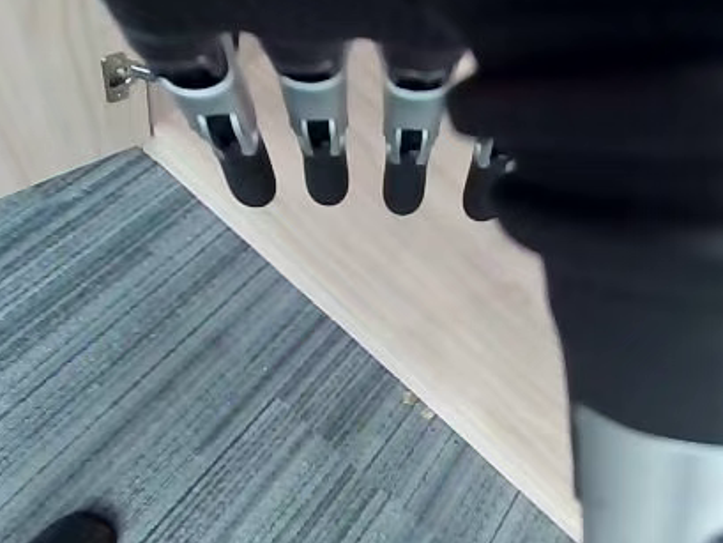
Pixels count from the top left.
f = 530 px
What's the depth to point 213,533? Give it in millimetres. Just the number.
535
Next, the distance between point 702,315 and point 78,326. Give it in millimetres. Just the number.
611
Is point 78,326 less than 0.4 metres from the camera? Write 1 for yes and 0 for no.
0
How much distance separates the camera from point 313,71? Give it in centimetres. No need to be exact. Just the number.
12
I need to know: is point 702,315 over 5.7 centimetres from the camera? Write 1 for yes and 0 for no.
0
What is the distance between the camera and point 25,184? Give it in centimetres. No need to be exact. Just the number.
54
